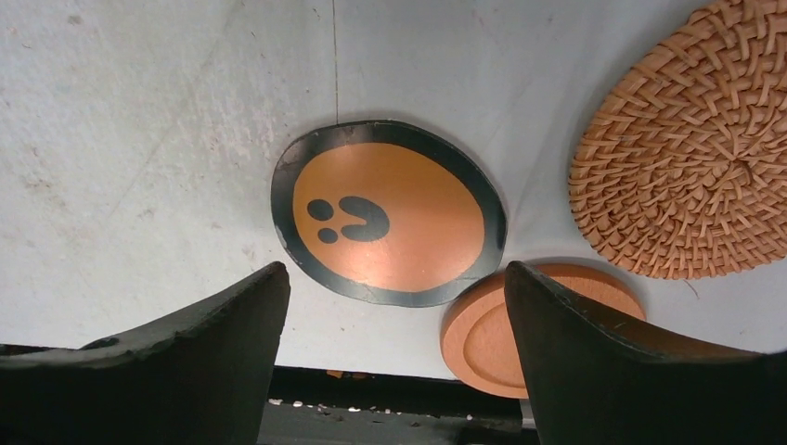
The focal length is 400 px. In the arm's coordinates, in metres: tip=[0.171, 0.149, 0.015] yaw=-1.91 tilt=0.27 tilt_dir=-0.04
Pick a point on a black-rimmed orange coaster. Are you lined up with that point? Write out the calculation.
Black-rimmed orange coaster: at (389, 215)
Where the gripper would land: (397, 250)
Offset right in the image ≈ -0.003 m
Offset up in the image ≈ 0.017 m
Image right, in the arm's axes = (cos(yaw), sin(yaw)) = (cos(-1.91), sin(-1.91)) = (-0.333, -0.943)
Image up, in the arm's axes = (-sin(yaw), cos(yaw)) = (0.943, -0.333)
Move = offset right × image right + offset up × image up = -0.003 × (-0.333, -0.943) + 0.017 × (0.943, -0.333) = (0.017, -0.003) m
Goal = tip + move = (0.171, 0.149) + (0.017, -0.003) = (0.188, 0.146) m
Distance to move = √(0.017² + (-0.003)²) = 0.017 m
Lined up (within 0.02 m)? 0.017 < 0.02, so yes
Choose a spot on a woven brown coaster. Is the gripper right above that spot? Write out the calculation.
Woven brown coaster: at (678, 192)
Where the gripper would land: (397, 250)
Offset right in the image ≈ 0.095 m
Offset up in the image ≈ 0.032 m
Image right, in the arm's axes = (cos(yaw), sin(yaw)) = (cos(-1.91), sin(-1.91)) = (-0.333, -0.943)
Image up, in the arm's axes = (-sin(yaw), cos(yaw)) = (0.943, -0.333)
Move = offset right × image right + offset up × image up = 0.095 × (-0.333, -0.943) + 0.032 × (0.943, -0.333) = (-0.001, -0.100) m
Goal = tip + move = (0.171, 0.149) + (-0.001, -0.100) = (0.170, 0.049) m
Distance to move = √((-0.001)² + (-0.100)²) = 0.100 m
Lined up (within 0.02 m)? 0.100 ≥ 0.02, so no
